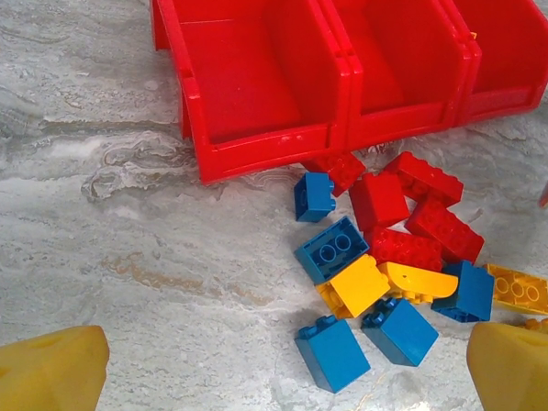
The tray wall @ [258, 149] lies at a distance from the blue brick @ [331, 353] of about 152 mm.
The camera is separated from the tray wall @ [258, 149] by 267 mm.
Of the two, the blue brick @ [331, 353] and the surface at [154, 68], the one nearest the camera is the blue brick @ [331, 353].
